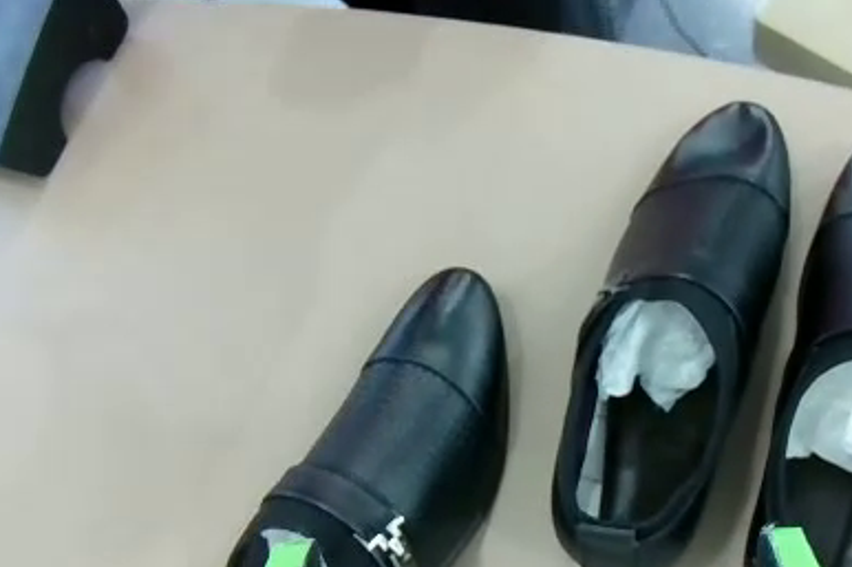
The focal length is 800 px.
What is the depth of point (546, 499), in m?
0.414
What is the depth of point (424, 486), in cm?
37.2
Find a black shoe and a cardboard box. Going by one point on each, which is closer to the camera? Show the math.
Black shoe: at (391, 490), depth ≈ 36.2 cm
Cardboard box: at (833, 27), depth ≈ 124.9 cm
Depths: 36.2 < 124.9
Closer to the camera: black shoe
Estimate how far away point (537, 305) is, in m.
0.453
